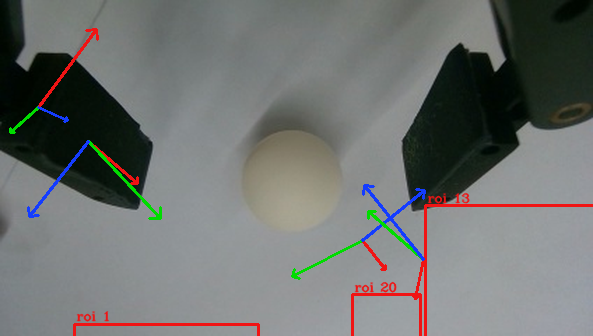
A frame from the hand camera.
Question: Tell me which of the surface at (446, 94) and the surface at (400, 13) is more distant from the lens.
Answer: the surface at (400, 13)

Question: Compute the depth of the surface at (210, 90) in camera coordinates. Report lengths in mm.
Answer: roughly 127mm

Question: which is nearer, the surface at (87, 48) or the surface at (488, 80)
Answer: the surface at (488, 80)

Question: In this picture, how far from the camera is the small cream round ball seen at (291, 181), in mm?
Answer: roughly 107mm

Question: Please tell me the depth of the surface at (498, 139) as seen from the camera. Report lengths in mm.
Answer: roughly 62mm

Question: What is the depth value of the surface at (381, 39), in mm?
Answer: roughly 115mm

